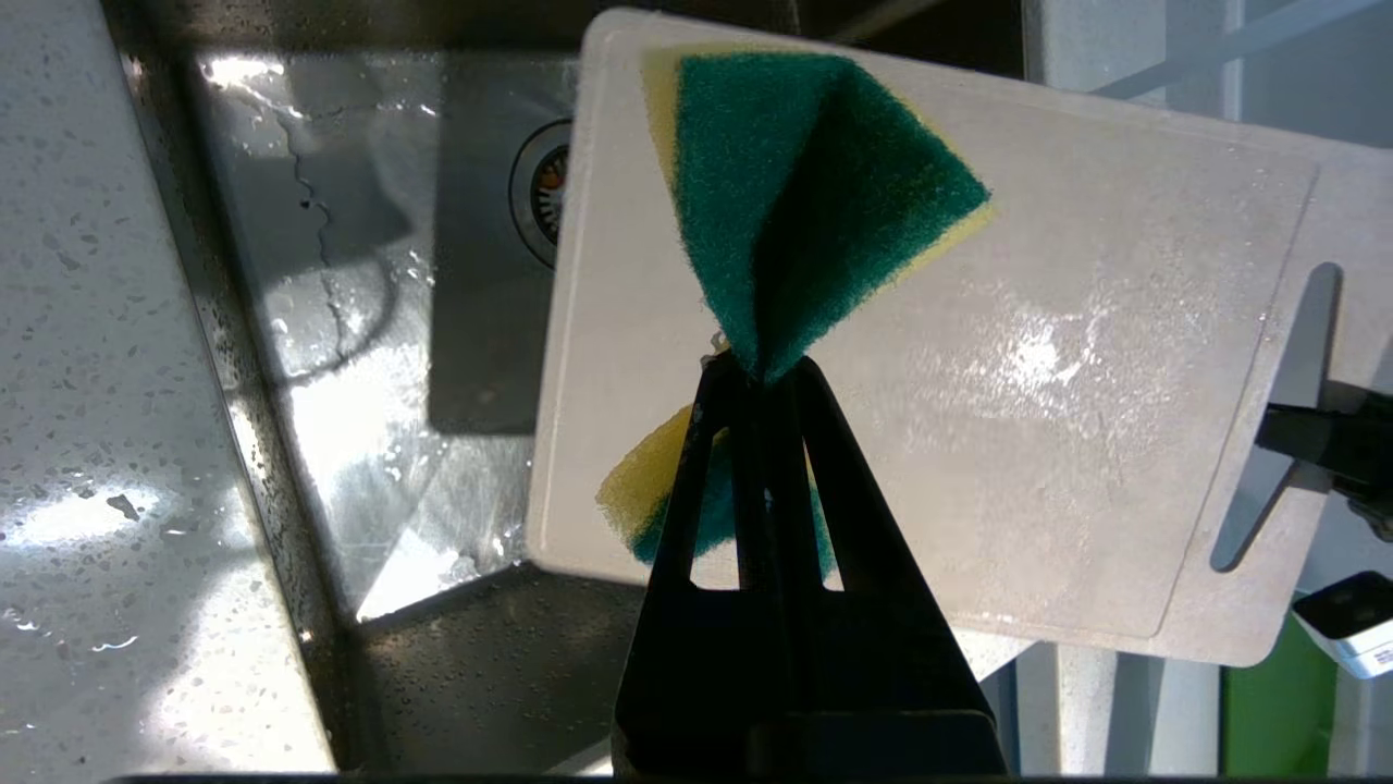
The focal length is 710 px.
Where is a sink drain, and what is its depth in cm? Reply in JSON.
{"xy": [539, 167], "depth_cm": 49.5}
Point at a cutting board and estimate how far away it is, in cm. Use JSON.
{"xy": [1051, 374], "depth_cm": 26.5}
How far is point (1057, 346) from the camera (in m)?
0.263
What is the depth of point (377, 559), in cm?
46.0
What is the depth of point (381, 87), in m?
0.435
